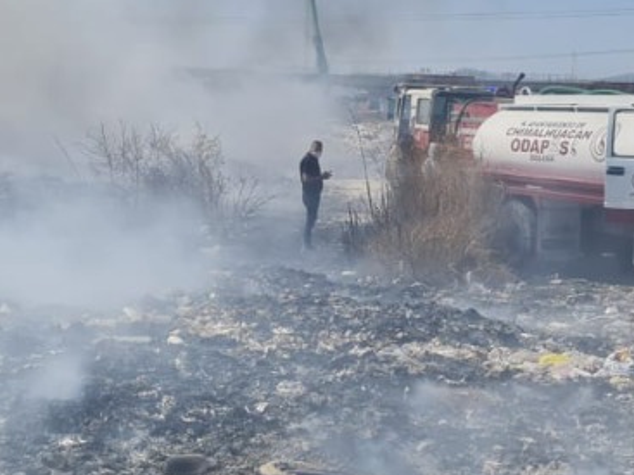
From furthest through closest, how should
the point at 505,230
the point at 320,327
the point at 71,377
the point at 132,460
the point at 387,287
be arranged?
the point at 505,230, the point at 387,287, the point at 320,327, the point at 71,377, the point at 132,460

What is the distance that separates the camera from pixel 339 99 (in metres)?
41.4

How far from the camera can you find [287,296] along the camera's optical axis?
44.2ft

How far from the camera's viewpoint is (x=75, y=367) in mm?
10203

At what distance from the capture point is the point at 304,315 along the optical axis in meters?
12.5

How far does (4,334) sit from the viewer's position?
1131 centimetres

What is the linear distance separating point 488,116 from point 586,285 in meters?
5.06

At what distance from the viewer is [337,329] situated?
12.0 meters

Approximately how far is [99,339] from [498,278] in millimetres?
6372

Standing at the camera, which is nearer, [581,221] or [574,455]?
[574,455]

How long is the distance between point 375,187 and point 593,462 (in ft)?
64.6

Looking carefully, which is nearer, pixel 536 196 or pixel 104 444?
pixel 104 444

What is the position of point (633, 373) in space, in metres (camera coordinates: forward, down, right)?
(10.34, 1.01, 2.36)

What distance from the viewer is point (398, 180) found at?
17.1 meters

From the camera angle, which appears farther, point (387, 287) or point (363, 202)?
point (363, 202)

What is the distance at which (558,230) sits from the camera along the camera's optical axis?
668 inches

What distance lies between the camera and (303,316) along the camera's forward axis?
1244 centimetres

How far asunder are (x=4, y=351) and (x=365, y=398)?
121 inches

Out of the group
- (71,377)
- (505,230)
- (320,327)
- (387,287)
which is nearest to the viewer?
(71,377)

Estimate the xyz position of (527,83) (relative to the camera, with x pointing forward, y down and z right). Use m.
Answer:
(24.27, -2.72, 3.73)

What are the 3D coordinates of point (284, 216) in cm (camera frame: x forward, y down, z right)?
(2256, -34, -53)

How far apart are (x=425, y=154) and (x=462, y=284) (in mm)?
2112

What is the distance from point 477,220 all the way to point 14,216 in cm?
617
